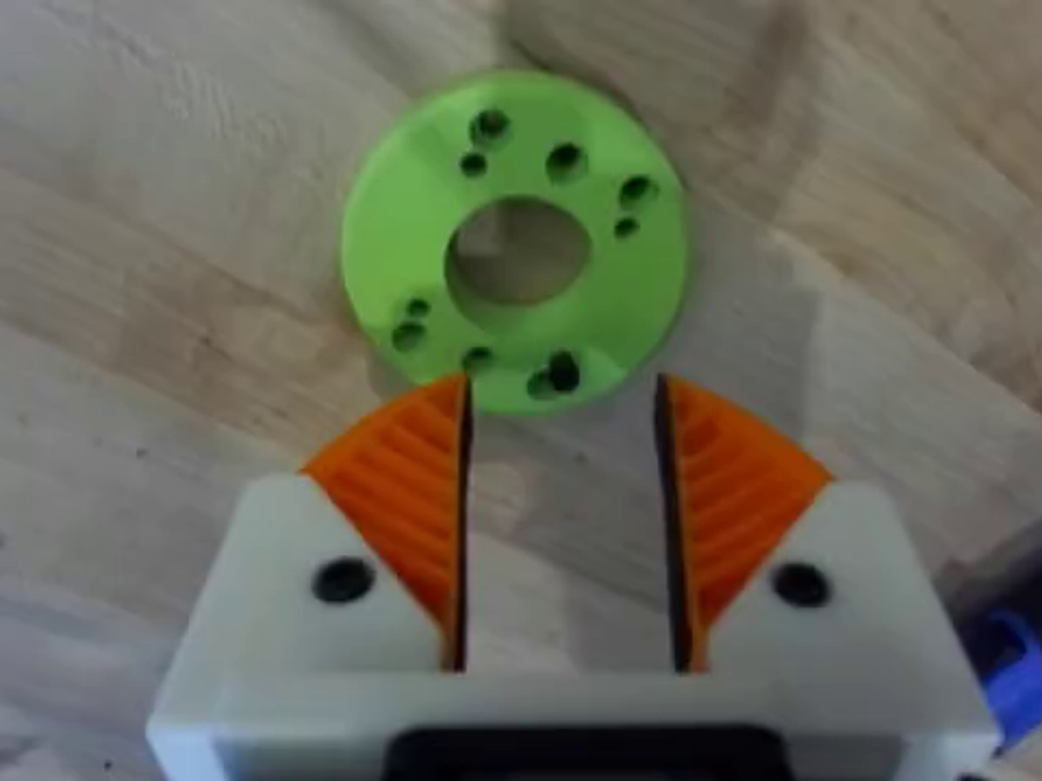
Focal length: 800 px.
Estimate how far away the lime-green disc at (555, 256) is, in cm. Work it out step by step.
Physical size ≈ 8.6 cm
Edges: (358, 175), (679, 308)
Size in pixels = √((679 - 358)² + (308 - 175)²) = 347 px
Distance = focal length × physical size / size in pixels = 800 × 8.6 / 347 = 19.8 cm
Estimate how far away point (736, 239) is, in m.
0.220
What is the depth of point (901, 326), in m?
0.240
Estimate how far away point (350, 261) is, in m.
0.194
